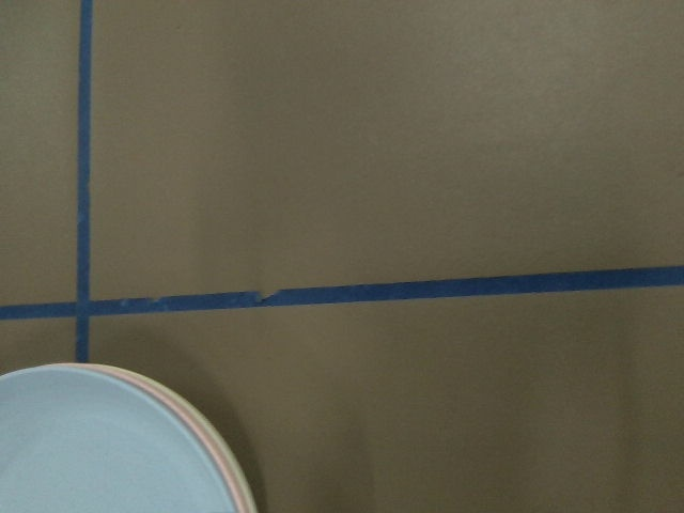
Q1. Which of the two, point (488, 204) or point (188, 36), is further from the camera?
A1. It would be point (188, 36).

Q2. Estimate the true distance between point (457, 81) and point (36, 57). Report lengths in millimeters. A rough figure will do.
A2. About 303 mm.

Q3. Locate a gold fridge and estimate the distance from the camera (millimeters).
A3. I'd need a view that shows the gold fridge, and this one doesn't.

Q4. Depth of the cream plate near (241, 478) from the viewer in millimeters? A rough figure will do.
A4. Maybe 259 mm.

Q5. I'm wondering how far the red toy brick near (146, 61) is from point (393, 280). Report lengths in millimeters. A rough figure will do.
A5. I'd need a view that shows the red toy brick, and this one doesn't.

